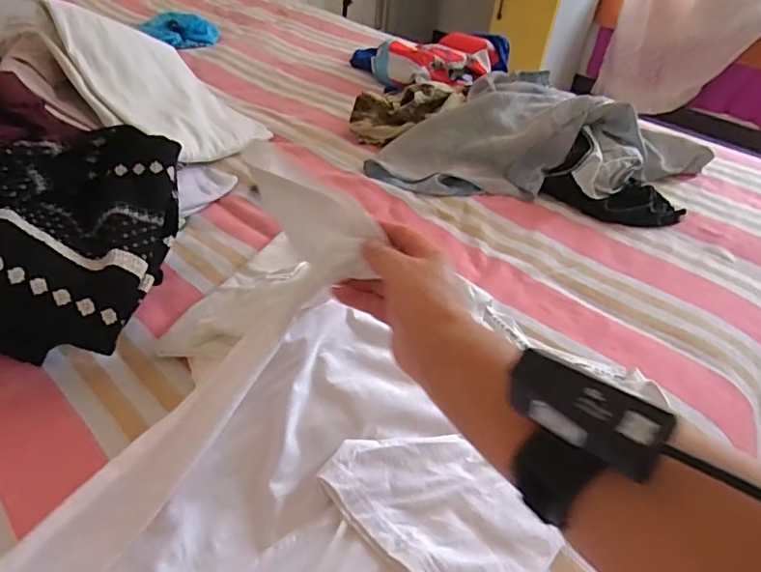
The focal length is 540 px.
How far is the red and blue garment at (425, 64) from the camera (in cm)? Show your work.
Edge pixels: (352, 66), (498, 53)
Real size ≈ 32.6 cm
Size in pixels = √((498 − 352)² + (66 − 53)²) = 147 px
Depth = focal length × real size ÷ size in pixels = 540 × 32.6 ÷ 147 = 119.8 cm
